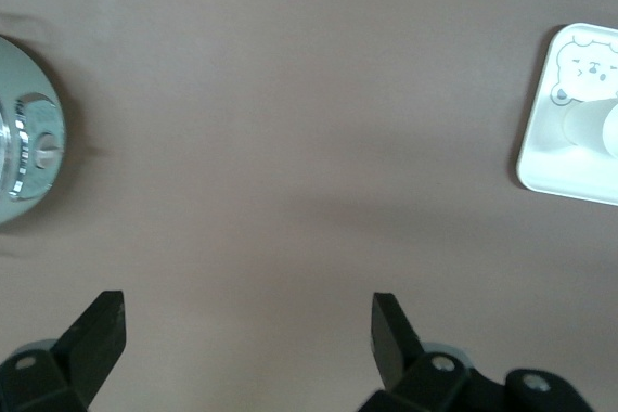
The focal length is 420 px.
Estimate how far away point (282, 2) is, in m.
0.53
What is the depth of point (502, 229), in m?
0.58
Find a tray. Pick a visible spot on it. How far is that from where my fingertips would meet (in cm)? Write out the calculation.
Where the fingertips would meet: at (248, 315), depth ~ 16.4 cm
Tray: at (552, 168), depth ~ 56.3 cm
Forward = object depth - fingertip depth = 56.3 - 16.4 = 39.9 cm
Right of the fingertips ~ 38.6 cm
Down from the fingertips ~ -4.6 cm
Straight-line distance = sqrt(forward**2 + right**2 + down**2) = sqrt(39.9**2 + 38.6**2 + (-4.6)**2) = 55.7 cm
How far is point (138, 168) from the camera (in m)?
0.56
